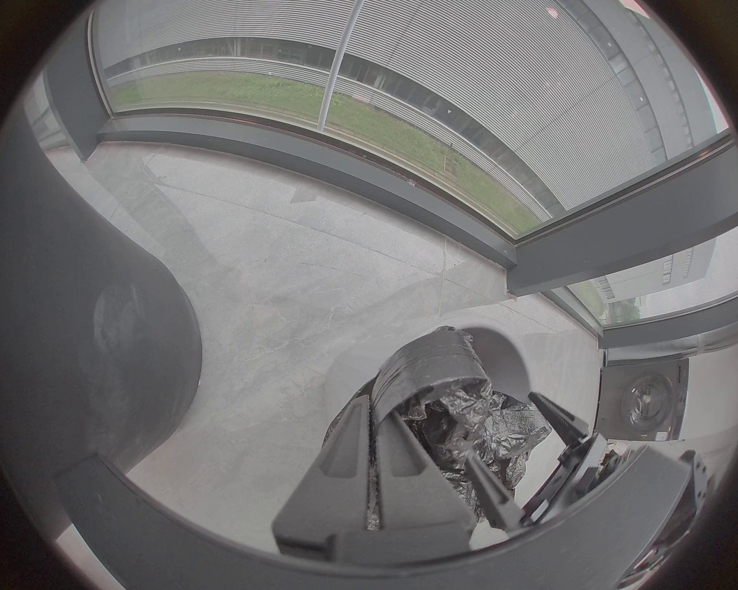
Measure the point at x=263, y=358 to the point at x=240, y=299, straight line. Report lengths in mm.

105 millimeters.

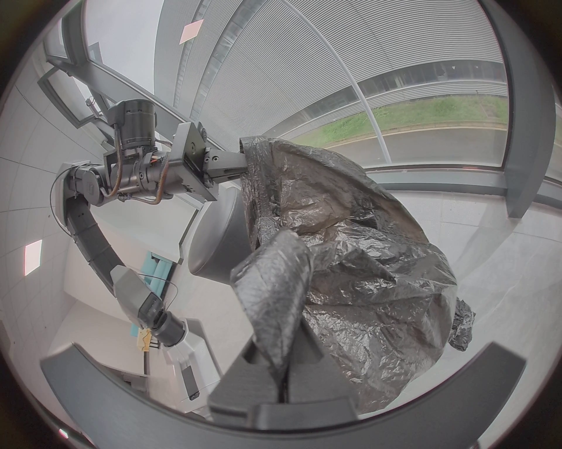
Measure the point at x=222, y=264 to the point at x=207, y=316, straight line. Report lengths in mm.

1135 millimeters.

